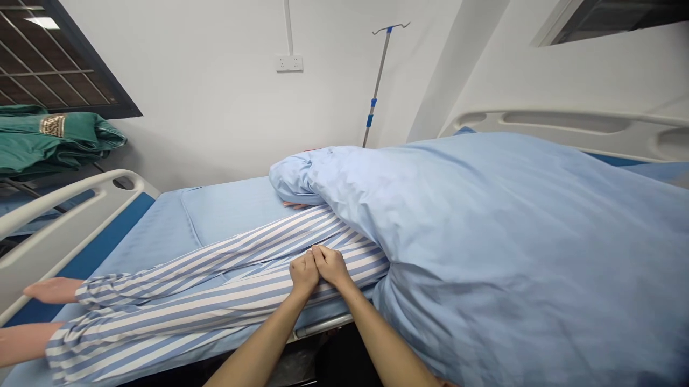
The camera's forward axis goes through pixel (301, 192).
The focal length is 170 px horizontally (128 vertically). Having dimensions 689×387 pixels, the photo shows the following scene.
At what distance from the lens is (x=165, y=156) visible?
129.9 cm

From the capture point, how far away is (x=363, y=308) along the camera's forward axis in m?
0.29

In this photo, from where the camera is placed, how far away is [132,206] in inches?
30.84

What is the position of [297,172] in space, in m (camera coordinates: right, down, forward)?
(-0.013, -0.098, 0.606)

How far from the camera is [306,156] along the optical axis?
27.04 inches

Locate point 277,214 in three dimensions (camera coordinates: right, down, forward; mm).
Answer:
(-115, 132, 781)

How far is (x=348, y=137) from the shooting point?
1.41 metres

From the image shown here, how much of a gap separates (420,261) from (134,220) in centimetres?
107.2

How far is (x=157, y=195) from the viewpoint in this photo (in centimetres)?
95.6

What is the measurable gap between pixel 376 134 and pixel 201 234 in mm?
1462

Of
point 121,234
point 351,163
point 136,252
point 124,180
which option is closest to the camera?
point 351,163

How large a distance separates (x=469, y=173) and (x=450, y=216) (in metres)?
0.16

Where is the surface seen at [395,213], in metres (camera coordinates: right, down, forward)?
(0.173, 0.050, 0.307)

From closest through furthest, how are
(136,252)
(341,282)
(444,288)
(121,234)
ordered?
(444,288)
(341,282)
(136,252)
(121,234)

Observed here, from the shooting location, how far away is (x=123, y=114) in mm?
1035

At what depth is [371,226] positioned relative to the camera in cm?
35.0

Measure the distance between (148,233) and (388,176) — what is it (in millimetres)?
921

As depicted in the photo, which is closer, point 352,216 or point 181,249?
point 352,216

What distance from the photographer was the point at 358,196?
14.98 inches

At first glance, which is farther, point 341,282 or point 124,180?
point 124,180

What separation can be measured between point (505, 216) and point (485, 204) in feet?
0.09

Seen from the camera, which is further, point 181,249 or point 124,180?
point 124,180

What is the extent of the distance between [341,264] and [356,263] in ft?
0.22
